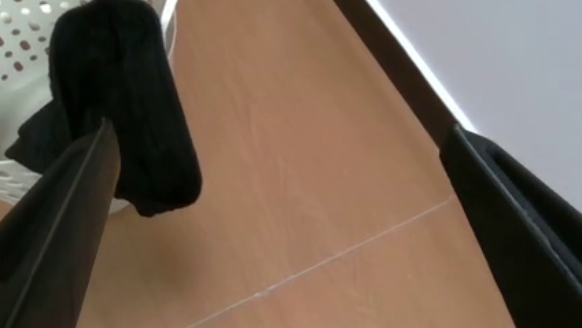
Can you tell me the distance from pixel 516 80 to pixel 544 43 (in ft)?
0.24

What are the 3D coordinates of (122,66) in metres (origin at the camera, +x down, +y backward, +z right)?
(-0.101, -0.447, -0.174)

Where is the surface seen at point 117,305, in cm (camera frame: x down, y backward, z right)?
(23.0, -69.6, -28.1)

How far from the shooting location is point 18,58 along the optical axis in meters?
0.75

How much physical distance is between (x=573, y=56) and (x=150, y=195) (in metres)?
0.55

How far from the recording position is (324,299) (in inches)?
29.24

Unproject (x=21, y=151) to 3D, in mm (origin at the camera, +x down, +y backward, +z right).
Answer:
(-13, -430, -276)

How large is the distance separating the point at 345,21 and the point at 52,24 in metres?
0.61

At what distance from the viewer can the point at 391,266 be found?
2.565 ft

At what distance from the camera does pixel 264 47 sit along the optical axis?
953 millimetres

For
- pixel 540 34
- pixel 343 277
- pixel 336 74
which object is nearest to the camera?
pixel 540 34

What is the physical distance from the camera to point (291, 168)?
0.84 m

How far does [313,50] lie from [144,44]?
0.57 meters

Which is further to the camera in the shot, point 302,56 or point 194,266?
point 302,56

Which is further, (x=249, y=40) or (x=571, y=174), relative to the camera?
(x=249, y=40)

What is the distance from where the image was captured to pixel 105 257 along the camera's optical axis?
724 mm

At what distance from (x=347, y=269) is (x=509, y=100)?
371mm

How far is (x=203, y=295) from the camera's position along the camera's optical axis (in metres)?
0.72

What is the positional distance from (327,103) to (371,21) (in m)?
0.20

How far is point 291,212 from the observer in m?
0.80

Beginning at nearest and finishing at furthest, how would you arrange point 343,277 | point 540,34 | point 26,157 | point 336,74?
point 26,157 → point 540,34 → point 343,277 → point 336,74

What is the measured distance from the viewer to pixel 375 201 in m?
0.83
